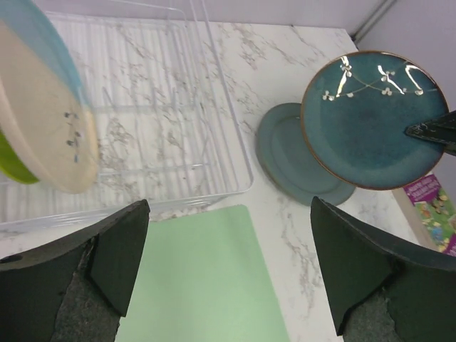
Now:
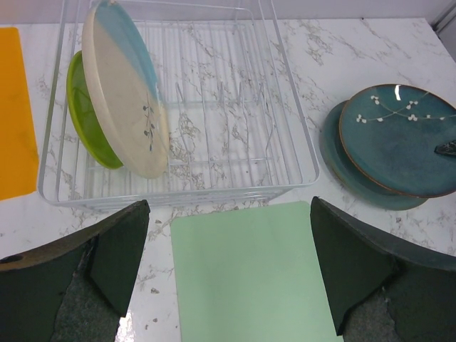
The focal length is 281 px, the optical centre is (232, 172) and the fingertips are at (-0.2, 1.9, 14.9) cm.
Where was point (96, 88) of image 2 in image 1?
[0, 96]
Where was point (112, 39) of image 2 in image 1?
[21, 38]
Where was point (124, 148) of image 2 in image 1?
[39, 161]
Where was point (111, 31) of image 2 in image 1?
[19, 29]
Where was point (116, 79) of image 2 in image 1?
[28, 84]
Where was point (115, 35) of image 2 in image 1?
[25, 34]
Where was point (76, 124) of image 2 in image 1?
out of view
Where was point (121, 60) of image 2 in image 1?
[34, 62]
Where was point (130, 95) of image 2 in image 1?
[46, 101]
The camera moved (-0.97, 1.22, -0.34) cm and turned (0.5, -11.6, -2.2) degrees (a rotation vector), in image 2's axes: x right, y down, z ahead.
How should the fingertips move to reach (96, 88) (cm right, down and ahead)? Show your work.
In image 1: (0, 96)
Lens distortion: small
Without the rotation = (0, 96) rotated by (-0.5, 11.6, 2.2) degrees = (86, 101)
Shift in y = 101 - 88 = 13 px
Pixels from centre = 101 - 172 = -71 px
Depth = (focal length * move down - pixels from centre * move ahead) / shift = (281 * 1.22 - (-71) * (-0.34)) / 13 = (342.82 - 24.14) / 13 = 318.68 / 13 = 24.5 cm
Right of the camera: about -12.0 cm
Down from the camera: about -7.4 cm
Offset = (right, down, depth) - fingertips = (-12.0, -7.4, 24.5) - (-0.2, 1.9, 14.9) = (-11.8, -9.3, 9.6) cm
If I closed now, would that point be between the fingertips? no
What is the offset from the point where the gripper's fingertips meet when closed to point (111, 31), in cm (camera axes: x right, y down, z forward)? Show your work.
In image 1: (19, 29)
Lens distortion: too large to triangulate
Depth: about 29.4 cm
Right of the camera: about -12.8 cm
Down from the camera: about -14.9 cm
Offset = (right, down, depth) - fingertips = (-12.8, -14.9, 29.4) - (-0.2, 1.9, 14.9) = (-12.6, -16.8, 14.5) cm
If I closed now, would that point be between the fingertips? no
